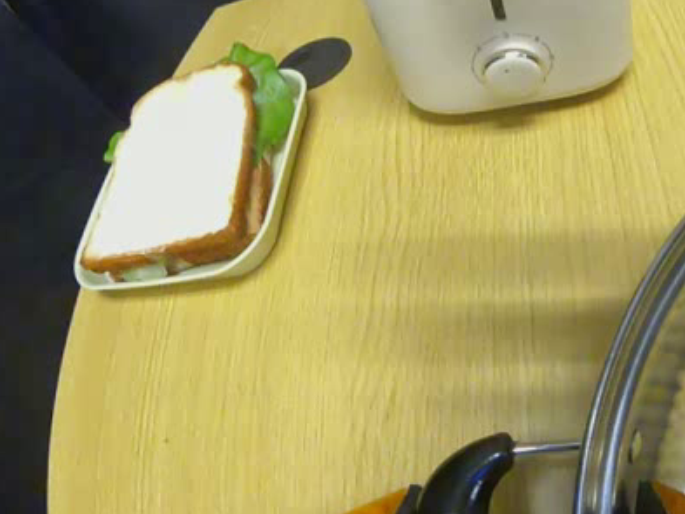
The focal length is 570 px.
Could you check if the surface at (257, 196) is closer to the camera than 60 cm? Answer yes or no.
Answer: yes
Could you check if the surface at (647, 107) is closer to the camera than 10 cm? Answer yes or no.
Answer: no
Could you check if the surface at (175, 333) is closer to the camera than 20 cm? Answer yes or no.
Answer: no
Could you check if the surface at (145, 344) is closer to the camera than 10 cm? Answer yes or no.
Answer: no
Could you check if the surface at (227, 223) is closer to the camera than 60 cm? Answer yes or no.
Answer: yes
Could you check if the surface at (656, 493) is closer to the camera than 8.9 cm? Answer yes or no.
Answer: no
